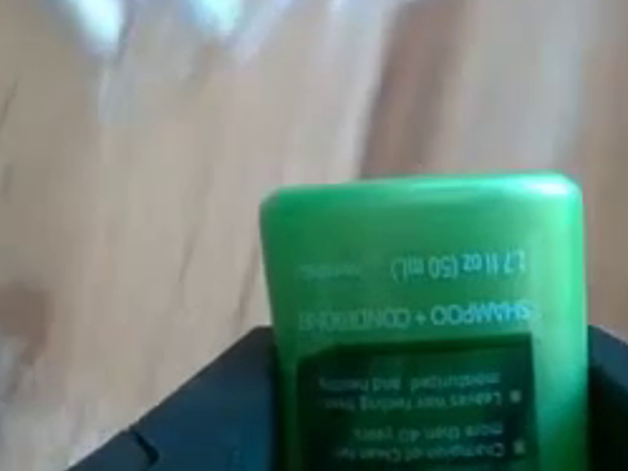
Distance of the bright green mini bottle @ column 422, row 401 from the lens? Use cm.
Depth: 8.7 centimeters.
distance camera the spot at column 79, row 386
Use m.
About 0.174 meters from the camera.
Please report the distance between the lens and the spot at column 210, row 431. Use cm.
7.5 centimeters or so.
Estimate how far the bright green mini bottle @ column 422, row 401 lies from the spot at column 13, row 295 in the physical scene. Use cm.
Somewhere around 11.7 centimeters.
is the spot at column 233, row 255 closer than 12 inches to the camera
Yes.
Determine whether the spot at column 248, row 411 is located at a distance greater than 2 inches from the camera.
Yes.
